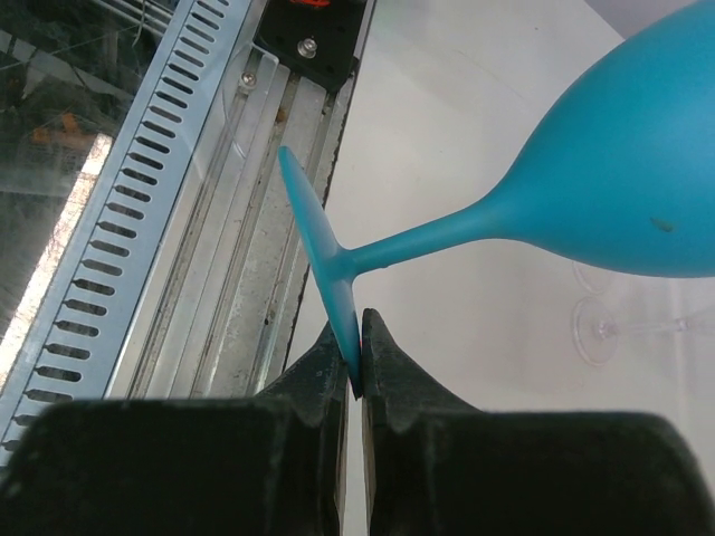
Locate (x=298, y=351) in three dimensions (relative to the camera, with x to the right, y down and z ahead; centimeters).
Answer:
(-3.9, 5.2, 27.5)

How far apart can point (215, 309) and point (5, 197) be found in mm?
115

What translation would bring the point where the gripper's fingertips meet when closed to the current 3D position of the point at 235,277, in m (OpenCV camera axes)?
(-0.074, -0.011, 0.113)

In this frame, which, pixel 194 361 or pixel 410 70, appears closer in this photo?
pixel 194 361

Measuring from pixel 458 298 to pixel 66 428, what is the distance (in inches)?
13.19

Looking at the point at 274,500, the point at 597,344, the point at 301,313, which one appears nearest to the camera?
the point at 274,500

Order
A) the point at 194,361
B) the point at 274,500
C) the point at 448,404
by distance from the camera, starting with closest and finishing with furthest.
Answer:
the point at 274,500 → the point at 448,404 → the point at 194,361

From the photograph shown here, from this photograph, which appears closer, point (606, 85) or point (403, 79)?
point (606, 85)

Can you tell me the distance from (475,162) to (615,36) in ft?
1.28

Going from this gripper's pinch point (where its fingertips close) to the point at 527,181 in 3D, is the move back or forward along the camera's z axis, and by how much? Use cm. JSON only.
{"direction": "back", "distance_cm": 3.4}

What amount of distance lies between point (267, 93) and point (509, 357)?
283 mm

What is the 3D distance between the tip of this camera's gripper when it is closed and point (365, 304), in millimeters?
157

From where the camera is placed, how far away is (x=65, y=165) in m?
0.23

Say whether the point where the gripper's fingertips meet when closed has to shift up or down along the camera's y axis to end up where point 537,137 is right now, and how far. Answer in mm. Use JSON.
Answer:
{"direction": "up", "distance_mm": 52}

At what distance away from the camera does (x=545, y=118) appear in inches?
4.78

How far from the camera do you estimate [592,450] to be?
33 millimetres

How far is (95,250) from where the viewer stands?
0.744ft

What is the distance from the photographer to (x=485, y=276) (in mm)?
374

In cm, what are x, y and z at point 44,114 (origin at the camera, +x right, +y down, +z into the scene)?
(-16.6, -8.0, 22.6)

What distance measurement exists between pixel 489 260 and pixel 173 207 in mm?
257

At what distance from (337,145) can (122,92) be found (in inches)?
5.57

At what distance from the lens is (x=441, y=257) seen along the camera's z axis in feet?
1.16

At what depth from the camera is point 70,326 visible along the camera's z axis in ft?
0.70

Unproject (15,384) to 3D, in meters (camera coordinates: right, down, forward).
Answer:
(-0.160, 0.054, 0.200)

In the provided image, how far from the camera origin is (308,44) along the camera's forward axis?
31.1 cm

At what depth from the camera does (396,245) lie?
0.405 feet

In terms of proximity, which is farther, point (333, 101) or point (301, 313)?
point (333, 101)
